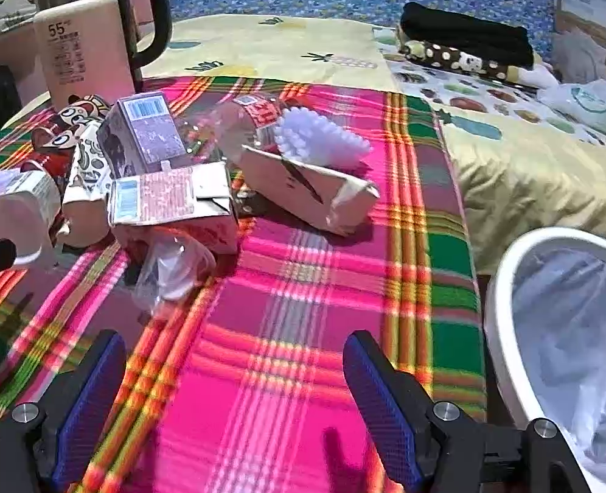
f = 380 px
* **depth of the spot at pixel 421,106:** 45.2 cm
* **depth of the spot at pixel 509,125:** 66.2 cm
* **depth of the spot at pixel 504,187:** 53.8 cm
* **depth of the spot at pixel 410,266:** 24.2 cm
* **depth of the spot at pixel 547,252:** 27.4 cm
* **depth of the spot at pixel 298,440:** 15.4 cm
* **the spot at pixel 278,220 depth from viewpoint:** 26.5 cm
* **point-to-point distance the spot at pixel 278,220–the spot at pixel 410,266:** 9.8 cm
